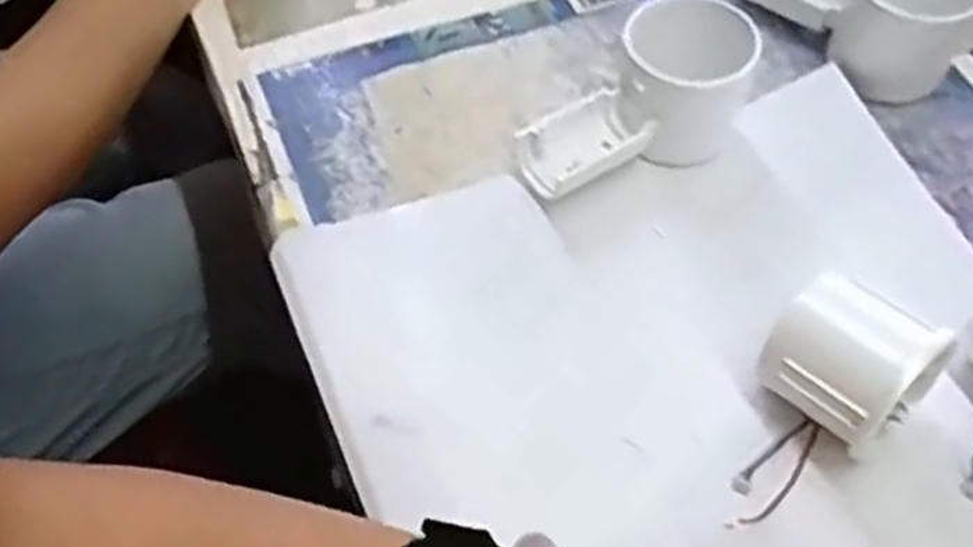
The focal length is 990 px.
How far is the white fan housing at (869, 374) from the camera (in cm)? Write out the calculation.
Opposite edges: (791, 302), (920, 400)
Real span ≈ 6.2 cm
Apparent span = √((920 - 791)² + (400 - 302)²) = 162 px
Depth = focal length × real span / apparent span = 990 × 6.2 / 162 = 37.9 cm
